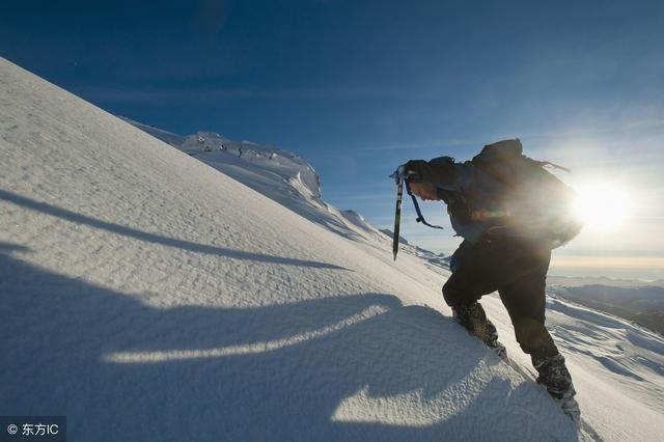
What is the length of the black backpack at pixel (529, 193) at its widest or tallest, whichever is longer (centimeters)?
57.7 cm.
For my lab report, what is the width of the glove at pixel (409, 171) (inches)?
4.2 in.
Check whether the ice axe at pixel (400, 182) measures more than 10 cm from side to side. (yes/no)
Yes.
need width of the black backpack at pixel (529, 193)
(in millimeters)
342 mm.
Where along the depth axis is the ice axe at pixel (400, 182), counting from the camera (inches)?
84.2 in.
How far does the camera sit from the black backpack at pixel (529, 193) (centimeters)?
174.5 cm.
